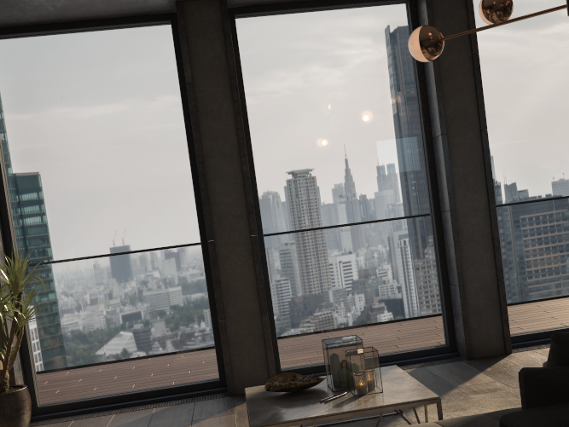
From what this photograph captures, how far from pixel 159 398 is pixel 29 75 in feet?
8.80

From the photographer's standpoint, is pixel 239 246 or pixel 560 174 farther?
pixel 560 174

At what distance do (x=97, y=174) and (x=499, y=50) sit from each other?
342 cm

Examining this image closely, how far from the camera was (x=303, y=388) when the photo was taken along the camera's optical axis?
398cm

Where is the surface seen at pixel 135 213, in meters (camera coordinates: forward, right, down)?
(6.01, -1.17, 0.01)

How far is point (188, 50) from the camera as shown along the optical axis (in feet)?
19.1

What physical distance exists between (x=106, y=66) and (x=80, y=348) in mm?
2204

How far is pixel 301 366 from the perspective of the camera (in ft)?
19.9

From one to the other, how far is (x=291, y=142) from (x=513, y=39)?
81.2 inches

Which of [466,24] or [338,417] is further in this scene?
[466,24]

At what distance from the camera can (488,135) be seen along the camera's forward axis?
20.6 ft

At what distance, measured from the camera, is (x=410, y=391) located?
3.74 meters

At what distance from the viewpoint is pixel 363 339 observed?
613 centimetres

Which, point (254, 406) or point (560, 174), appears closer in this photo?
point (254, 406)

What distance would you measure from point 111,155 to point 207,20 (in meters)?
1.28

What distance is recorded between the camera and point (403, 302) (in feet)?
20.2

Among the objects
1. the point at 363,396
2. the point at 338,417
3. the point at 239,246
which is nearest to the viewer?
the point at 338,417

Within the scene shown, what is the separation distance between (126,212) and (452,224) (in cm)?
257

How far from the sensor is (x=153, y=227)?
19.8 ft

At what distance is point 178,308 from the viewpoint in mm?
6015

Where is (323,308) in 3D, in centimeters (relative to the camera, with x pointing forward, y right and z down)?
(611, 32, 77)

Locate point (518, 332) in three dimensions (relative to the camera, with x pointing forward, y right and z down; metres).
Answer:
(6.24, 1.98, 1.01)

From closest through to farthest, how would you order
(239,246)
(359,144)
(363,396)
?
(363,396), (239,246), (359,144)
